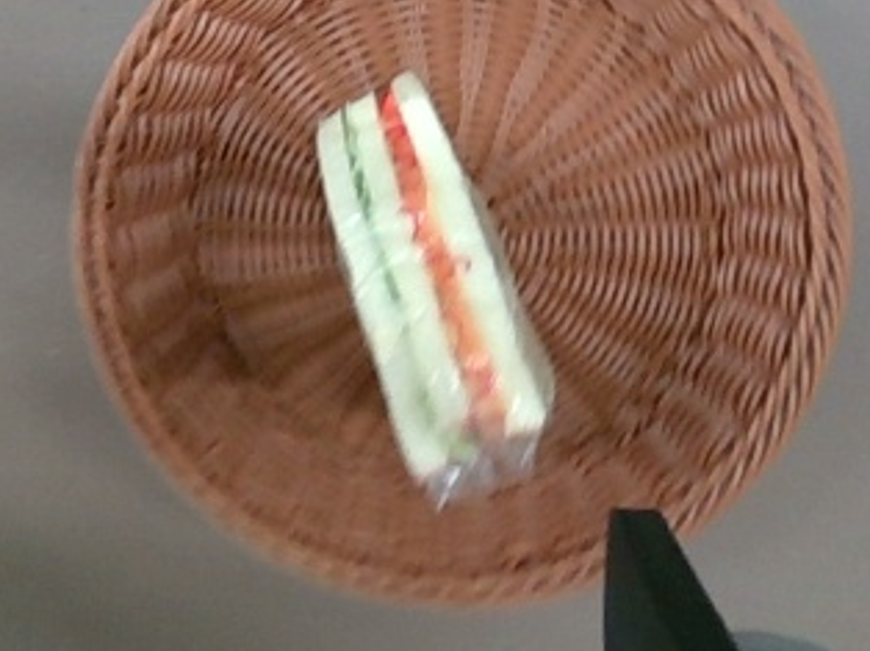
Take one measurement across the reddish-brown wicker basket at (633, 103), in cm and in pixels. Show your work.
Actual size ≈ 29.1 cm
Edges: (116, 395), (809, 57)
Size in pixels = √((809 − 116)² + (395 − 57)²) = 771 px
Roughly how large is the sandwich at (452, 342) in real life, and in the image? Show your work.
Actual size ≈ 15.0 cm
Edges: (371, 96), (499, 482)
Size in pixels = √((499 − 371)² + (482 − 96)²) = 407 px
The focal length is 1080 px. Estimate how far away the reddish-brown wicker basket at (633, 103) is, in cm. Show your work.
Distance from the camera = focal length × actual size / size in pixels = 1080 × 29.1 / 771 = 40.8 cm
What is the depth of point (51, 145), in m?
0.461
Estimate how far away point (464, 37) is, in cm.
43.1
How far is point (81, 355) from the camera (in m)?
0.478
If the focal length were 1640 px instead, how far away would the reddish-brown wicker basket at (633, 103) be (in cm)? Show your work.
Distance from the camera = focal length × actual size / size in pixels = 1640 × 29.1 / 771 = 61.9 cm
